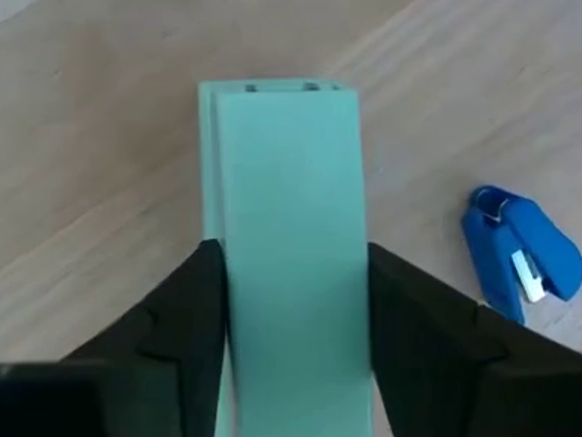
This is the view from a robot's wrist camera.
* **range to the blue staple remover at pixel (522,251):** 0.14 m
